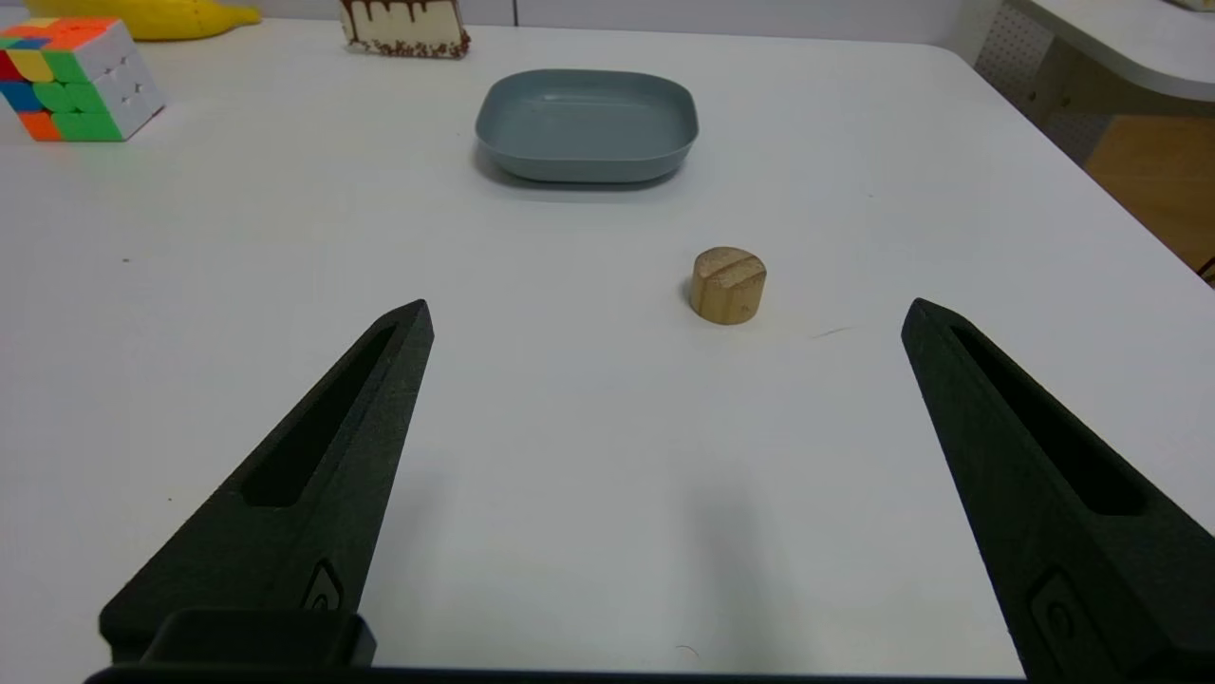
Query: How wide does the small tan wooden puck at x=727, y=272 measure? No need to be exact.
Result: About 3 centimeters.
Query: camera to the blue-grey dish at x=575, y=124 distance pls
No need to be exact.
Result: Somewhere near 41 centimeters.
